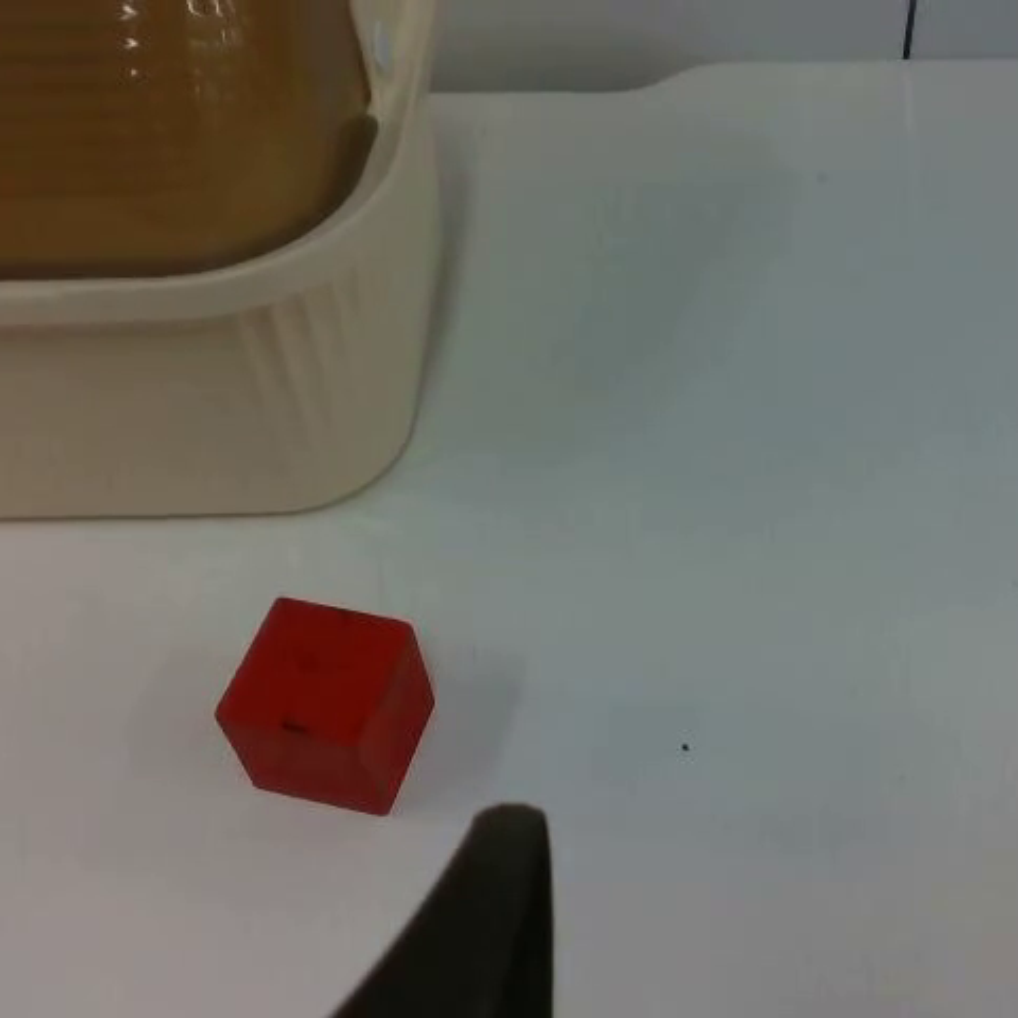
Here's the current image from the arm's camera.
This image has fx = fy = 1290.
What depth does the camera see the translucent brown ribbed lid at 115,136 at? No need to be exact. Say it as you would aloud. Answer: Four hundred twelve millimetres.
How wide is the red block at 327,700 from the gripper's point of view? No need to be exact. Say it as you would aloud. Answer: Sixty-eight millimetres.
